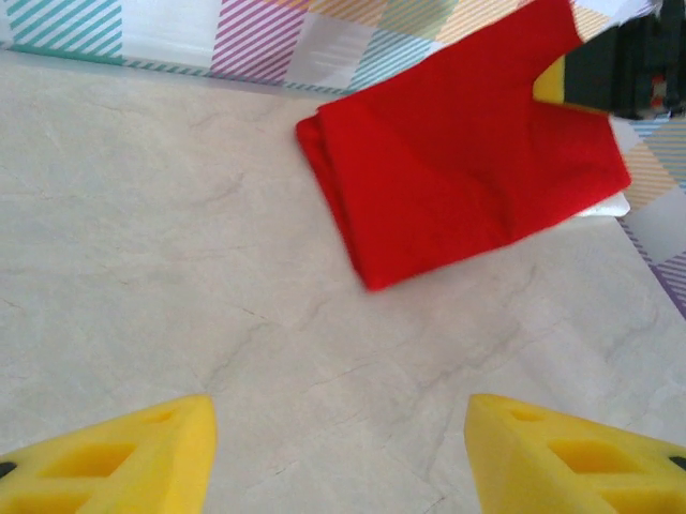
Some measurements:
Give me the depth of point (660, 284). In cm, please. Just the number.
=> 63.4
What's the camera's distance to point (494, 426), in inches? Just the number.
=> 3.1
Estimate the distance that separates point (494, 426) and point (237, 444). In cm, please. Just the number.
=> 23.5
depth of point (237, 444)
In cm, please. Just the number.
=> 27.3
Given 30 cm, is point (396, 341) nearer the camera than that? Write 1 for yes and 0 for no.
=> 0
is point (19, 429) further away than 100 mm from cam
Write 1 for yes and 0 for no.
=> 1
